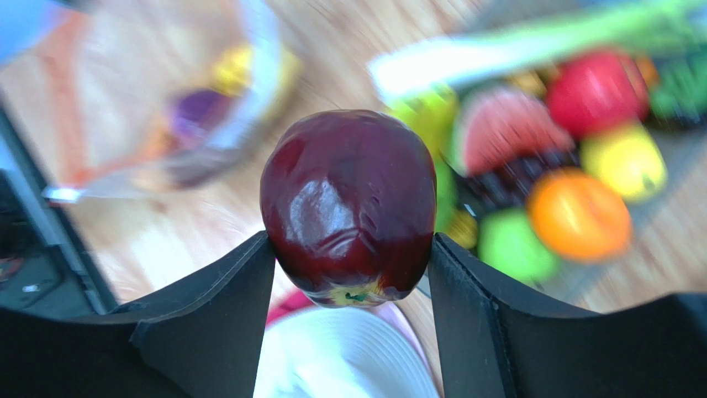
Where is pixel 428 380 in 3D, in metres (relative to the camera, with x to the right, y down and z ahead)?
(0.088, 0.200, 0.388)

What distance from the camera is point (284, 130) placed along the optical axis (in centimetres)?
47.5

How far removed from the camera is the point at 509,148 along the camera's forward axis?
334 mm

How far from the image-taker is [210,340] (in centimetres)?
8.2

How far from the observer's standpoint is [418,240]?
0.126 meters

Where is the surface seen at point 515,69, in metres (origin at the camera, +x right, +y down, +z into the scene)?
(0.158, -0.121, 0.334)

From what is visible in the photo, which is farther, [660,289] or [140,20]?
[140,20]

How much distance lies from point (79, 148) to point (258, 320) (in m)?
0.539

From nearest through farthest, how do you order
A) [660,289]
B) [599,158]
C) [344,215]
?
[344,215]
[599,158]
[660,289]

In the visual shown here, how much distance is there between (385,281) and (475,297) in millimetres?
41

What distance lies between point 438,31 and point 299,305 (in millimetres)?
390

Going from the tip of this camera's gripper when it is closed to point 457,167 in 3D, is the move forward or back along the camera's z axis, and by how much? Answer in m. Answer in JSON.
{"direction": "forward", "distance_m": 0.163}

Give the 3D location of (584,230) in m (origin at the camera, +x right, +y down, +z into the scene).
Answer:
(0.197, 0.027, 0.296)

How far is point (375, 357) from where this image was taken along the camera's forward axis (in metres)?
0.363

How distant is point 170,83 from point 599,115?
0.524 meters

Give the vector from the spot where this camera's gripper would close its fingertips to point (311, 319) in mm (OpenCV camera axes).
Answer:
(-40, 117, 241)

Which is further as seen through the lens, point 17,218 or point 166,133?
point 17,218

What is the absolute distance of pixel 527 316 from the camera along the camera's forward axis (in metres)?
0.061

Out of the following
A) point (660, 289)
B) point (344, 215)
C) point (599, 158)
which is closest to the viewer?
point (344, 215)

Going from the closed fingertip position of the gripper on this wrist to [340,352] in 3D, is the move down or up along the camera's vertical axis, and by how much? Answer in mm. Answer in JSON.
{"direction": "down", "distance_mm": 134}

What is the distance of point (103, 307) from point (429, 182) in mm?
526

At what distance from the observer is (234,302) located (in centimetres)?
9.9

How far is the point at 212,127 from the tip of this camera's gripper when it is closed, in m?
0.244

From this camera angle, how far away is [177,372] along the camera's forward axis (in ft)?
0.221

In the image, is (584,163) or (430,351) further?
(430,351)

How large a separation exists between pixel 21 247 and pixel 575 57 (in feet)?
2.330

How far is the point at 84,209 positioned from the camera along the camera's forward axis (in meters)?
0.496
